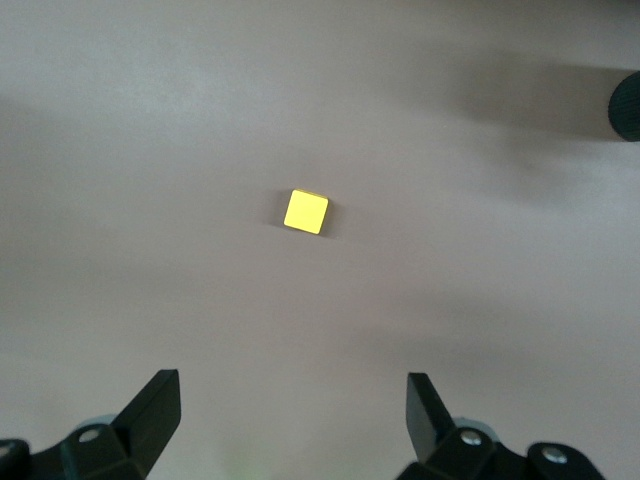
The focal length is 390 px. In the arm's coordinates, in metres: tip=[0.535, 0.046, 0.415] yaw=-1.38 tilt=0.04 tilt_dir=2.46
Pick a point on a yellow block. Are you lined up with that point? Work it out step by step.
Yellow block: at (307, 207)
Spot straight below the gripper: (320, 242)
Offset right in the image ≈ -0.016 m
Offset up in the image ≈ 0.054 m
Image right, in the arm's axes = (cos(yaw), sin(yaw)) = (cos(-1.38), sin(-1.38)) = (0.190, -0.982)
Image up, in the arm's axes = (-sin(yaw), cos(yaw)) = (0.982, 0.190)
Move = offset right × image right + offset up × image up = -0.016 × (0.190, -0.982) + 0.054 × (0.982, 0.190) = (0.050, 0.026) m
Target = tip + move = (0.535, 0.046) + (0.050, 0.026) = (0.585, 0.072) m
Distance to move = √(0.050² + 0.026²) = 0.056 m
Lined up (within 0.02 m)? 0.056 ≥ 0.02, so no
